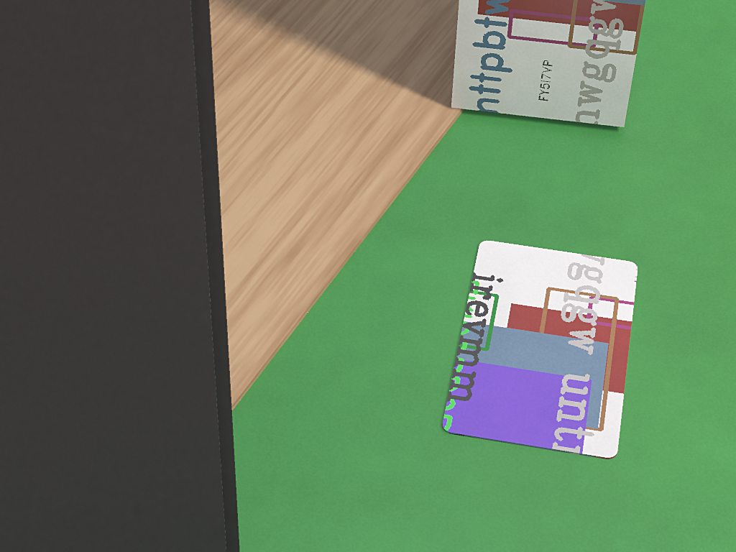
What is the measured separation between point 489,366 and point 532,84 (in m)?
0.123

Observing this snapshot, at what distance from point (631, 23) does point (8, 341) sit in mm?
289

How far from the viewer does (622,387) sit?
53.3 centimetres

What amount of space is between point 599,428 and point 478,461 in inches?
1.58

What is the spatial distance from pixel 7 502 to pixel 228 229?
18.1 cm

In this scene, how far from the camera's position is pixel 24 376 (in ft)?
1.258

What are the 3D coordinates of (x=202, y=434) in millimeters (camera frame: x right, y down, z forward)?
(-40, 38, 405)

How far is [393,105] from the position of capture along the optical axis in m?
0.625

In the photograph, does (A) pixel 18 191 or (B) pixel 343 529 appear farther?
(B) pixel 343 529

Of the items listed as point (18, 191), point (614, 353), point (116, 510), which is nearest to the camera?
point (18, 191)

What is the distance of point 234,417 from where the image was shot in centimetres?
52.2

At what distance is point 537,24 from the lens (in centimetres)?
59.2

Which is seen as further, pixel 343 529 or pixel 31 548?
pixel 343 529

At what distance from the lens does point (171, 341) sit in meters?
0.380

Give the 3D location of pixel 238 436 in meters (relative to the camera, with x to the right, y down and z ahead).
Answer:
(-0.039, 0.049, 0.517)

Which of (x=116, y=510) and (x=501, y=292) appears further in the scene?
(x=501, y=292)

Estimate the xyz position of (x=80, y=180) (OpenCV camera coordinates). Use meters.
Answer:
(-0.058, -0.019, 0.343)

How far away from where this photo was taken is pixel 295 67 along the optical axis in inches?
25.19

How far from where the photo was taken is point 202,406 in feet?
1.303

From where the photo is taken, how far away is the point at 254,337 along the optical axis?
54.3 cm

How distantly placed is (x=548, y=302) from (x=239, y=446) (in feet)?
0.382

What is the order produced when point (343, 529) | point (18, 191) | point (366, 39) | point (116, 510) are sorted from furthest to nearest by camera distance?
point (366, 39) → point (343, 529) → point (116, 510) → point (18, 191)

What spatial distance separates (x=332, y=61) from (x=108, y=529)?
0.265 m
